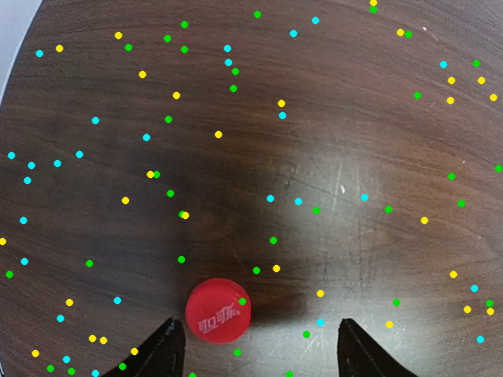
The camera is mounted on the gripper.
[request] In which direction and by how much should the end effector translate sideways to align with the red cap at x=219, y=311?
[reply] 1.8 centimetres left.
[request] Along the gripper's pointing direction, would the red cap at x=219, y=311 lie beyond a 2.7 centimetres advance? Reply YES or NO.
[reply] NO
